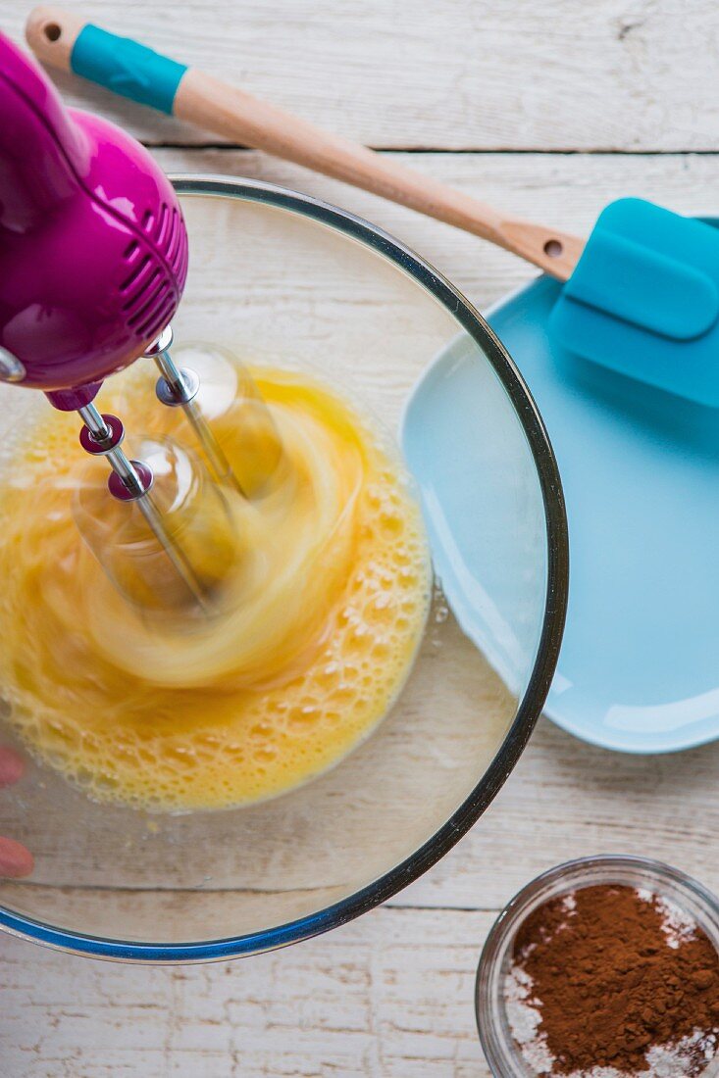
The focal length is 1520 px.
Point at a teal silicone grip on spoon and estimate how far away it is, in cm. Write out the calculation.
Location: (127, 67)
Edge pixels: (75, 43), (176, 90)
Apparent span = √((176 - 75)² + (90 - 43)²) = 111 px
True span ≈ 4.2 cm
Depth = focal length · true span / apparent span = 1520 · 4.2 / 111 = 57.5 cm
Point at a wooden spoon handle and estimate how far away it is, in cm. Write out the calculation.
Location: (320, 150)
Edge pixels: (30, 24), (575, 262)
Apparent span = √((575 - 30)² + (262 - 24)²) = 595 px
True span ≈ 22.3 cm
Depth = focal length · true span / apparent span = 1520 · 22.3 / 595 = 57.0 cm
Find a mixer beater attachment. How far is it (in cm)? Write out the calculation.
Location: (185, 397)
Edge pixels: (156, 341), (239, 492)
Apparent span = √((239 - 156)² + (492 - 341)²) = 172 px
True span ≈ 5.3 cm
Depth = focal length · true span / apparent span = 1520 · 5.3 / 172 = 46.8 cm
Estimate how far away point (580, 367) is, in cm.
57.0
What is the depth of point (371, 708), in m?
0.519
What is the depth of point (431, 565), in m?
0.530
